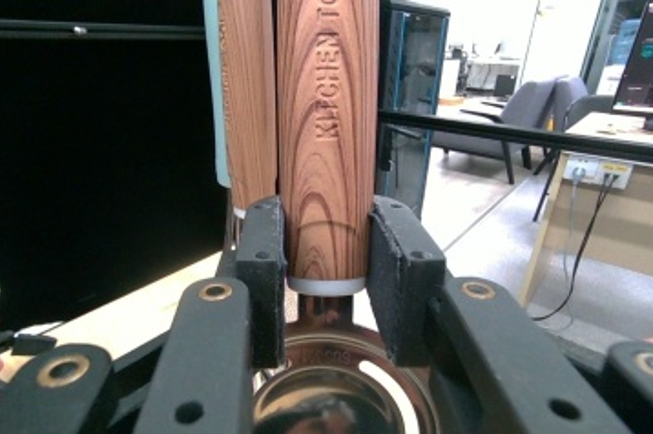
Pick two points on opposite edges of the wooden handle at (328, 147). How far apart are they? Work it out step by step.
Actual span ≈ 2.2 cm
Opposite edges: (279, 147), (374, 147)
Apparent span = 374 - 279 = 95 px
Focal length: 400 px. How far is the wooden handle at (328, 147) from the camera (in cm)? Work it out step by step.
Distance from the camera = focal length * actual span / apparent span = 400 * 2.2 / 95 = 9.3 cm
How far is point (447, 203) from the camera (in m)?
2.649
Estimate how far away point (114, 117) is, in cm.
111.3
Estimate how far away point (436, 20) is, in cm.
166.4
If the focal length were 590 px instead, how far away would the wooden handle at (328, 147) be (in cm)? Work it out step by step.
Distance from the camera = focal length * actual span / apparent span = 590 * 2.2 / 95 = 13.7 cm
